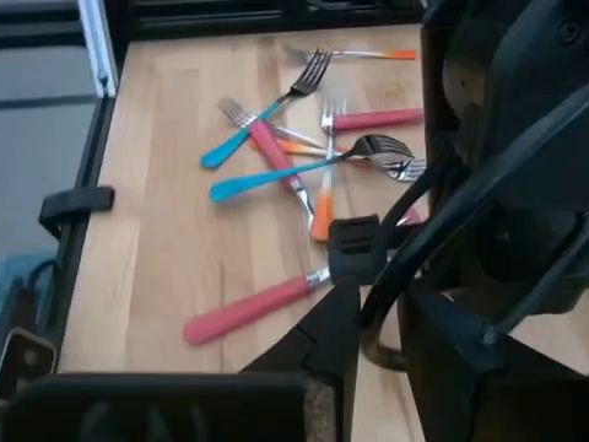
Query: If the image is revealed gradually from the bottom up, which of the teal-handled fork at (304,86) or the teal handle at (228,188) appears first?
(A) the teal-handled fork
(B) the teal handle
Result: (B)
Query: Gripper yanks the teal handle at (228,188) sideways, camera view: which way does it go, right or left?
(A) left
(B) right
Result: (B)
